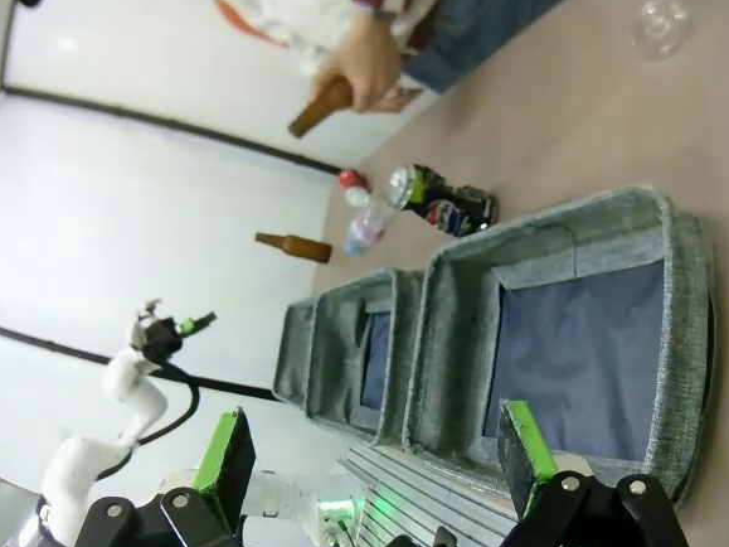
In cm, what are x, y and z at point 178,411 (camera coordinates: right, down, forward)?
(-62.6, 45.9, 140.0)

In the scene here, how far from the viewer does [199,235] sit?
1.61 meters

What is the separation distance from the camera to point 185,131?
1.75m

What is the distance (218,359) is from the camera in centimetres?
149.2

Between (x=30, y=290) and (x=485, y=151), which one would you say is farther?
(x=30, y=290)

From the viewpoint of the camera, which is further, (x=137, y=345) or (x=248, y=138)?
(x=248, y=138)

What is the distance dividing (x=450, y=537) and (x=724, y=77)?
72.0cm

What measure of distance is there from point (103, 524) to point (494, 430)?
41.3 cm

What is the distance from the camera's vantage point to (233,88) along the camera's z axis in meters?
1.60

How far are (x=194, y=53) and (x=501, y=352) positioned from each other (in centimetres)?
146.9

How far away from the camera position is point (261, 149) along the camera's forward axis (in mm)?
1916

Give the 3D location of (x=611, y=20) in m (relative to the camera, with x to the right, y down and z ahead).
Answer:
(0.270, -0.280, 0.398)

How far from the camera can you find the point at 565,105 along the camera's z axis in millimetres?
456

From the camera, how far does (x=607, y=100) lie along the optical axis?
0.40 m

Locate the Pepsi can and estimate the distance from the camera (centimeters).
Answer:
[443, 198], 52.5 centimeters

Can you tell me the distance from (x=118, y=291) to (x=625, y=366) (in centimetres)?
152.6

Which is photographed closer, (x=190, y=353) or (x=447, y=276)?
(x=447, y=276)

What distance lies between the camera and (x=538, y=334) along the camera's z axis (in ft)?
1.36

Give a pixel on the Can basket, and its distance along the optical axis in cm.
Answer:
(548, 222), 35.7 cm
